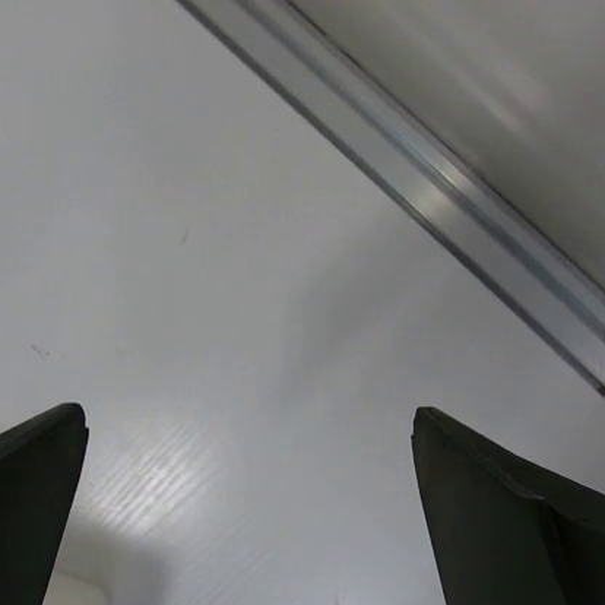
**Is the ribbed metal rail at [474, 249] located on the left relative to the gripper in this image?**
no

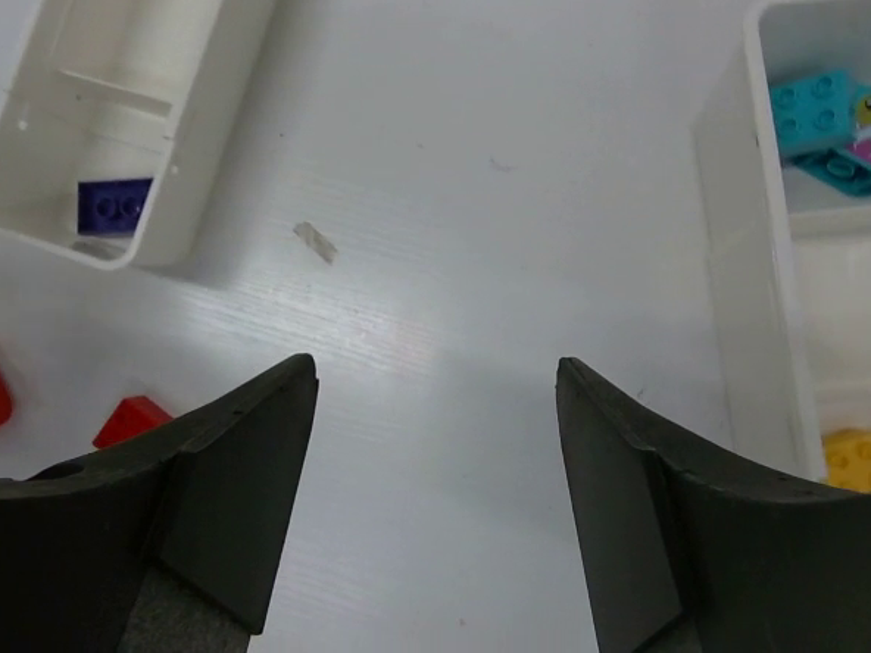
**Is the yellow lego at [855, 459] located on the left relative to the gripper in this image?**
no

